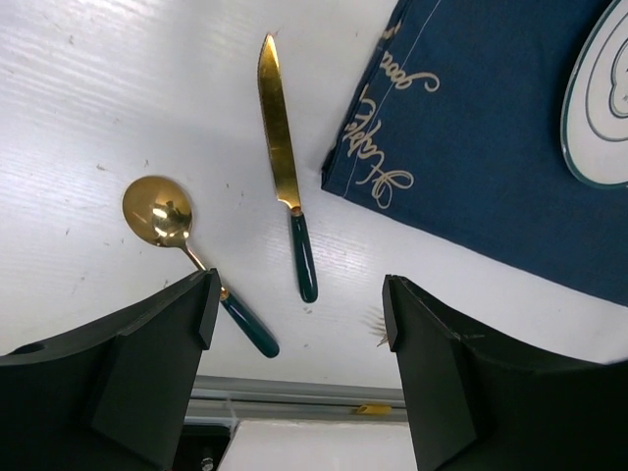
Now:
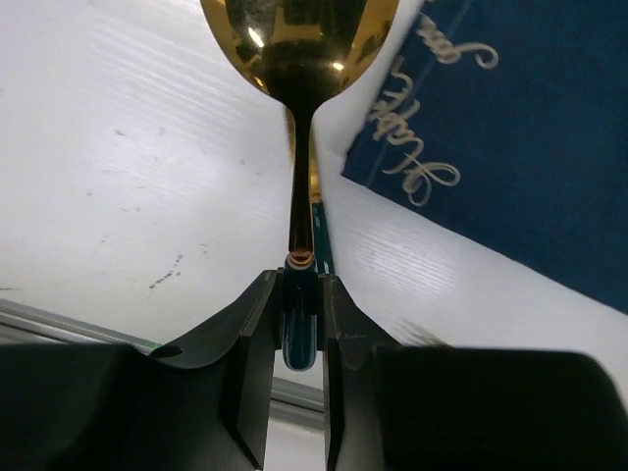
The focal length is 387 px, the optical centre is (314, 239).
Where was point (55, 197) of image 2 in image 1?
[25, 240]
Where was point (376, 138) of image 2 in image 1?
[349, 155]
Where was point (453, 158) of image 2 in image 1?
[408, 165]
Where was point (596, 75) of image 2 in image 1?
[506, 94]
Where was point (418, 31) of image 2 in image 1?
[381, 64]
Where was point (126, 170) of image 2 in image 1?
[108, 204]
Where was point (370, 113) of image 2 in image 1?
[342, 133]
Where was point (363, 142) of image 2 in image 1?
[339, 159]
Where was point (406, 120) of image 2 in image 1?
[371, 137]
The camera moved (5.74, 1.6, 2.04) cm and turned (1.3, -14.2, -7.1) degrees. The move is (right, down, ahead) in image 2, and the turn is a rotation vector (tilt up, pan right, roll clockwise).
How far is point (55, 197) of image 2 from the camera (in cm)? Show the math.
In image 1: (25, 240)
Lens distortion: small
Corrected for the turn = (25, 240) rotated by (-1.3, 14.2, 7.1) degrees = (154, 223)
Disparity in x = 154 - 55 = 99 px
Pixels from centre = 154 - 314 = -160 px
Depth = (focal length · move right - pixels from centre · move ahead) / disparity = (387 · 5.74 - (-160) · 2.04) / 99 = (2221.38 - (-326.4)) / 99 = 2547.78 / 99 = 25.7 cm
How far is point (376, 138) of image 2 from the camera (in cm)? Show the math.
In image 1: (349, 155)
Lens distortion: small
Corrected for the turn = (349, 155) rotated by (-1.3, 14.2, 7.1) degrees = (460, 171)
Disparity in x = 460 - 376 = 84 px
Pixels from centre = 460 - 314 = 146 px
Depth = (focal length · move right - pixels from centre · move ahead) / disparity = (387 · 5.74 - 146 · 2.04) / 84 = (2221.38 - 297.84) / 84 = 1923.54 / 84 = 22.9 cm
